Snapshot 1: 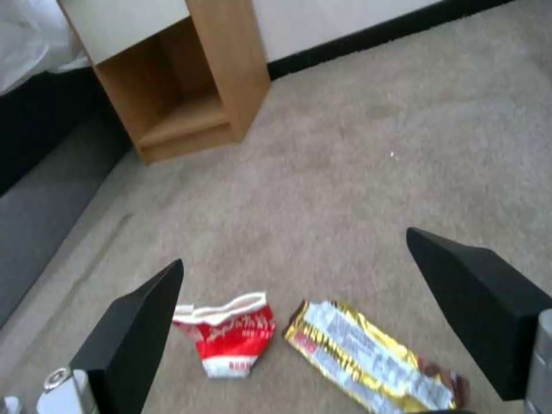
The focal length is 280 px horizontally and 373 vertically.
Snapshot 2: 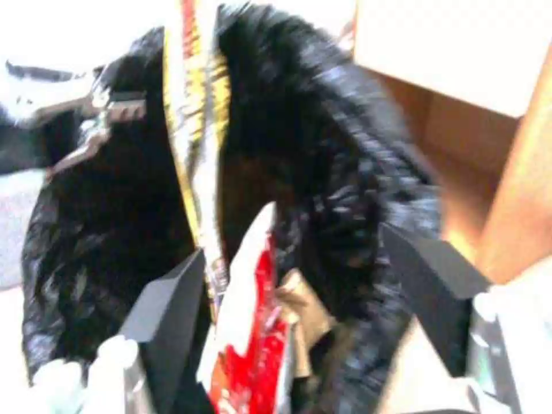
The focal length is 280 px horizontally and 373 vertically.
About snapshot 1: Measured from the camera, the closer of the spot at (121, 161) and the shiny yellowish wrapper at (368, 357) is the shiny yellowish wrapper at (368, 357).
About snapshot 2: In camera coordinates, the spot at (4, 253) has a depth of 0.523 m.
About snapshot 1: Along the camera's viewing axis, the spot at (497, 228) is 0.360 m out.
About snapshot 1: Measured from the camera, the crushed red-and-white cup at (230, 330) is 0.378 m away.
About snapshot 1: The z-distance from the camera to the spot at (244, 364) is 0.362 m.
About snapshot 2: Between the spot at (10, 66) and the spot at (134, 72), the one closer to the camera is the spot at (10, 66).
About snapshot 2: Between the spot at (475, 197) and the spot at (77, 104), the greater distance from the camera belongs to the spot at (475, 197).
